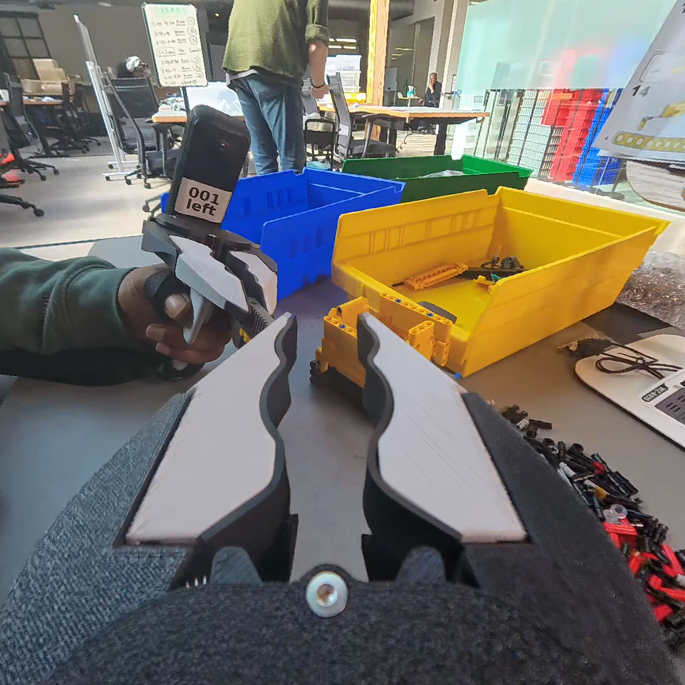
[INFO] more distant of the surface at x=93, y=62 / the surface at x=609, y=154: the surface at x=93, y=62
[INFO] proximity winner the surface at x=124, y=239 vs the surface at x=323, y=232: the surface at x=323, y=232
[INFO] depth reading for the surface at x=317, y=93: 223.4 centimetres
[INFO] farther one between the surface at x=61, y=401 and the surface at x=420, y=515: the surface at x=61, y=401
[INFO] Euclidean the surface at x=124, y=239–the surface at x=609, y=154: 69.5 centimetres
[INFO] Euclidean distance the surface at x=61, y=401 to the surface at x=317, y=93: 244.9 centimetres
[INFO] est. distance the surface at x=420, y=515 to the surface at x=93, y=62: 504.2 centimetres
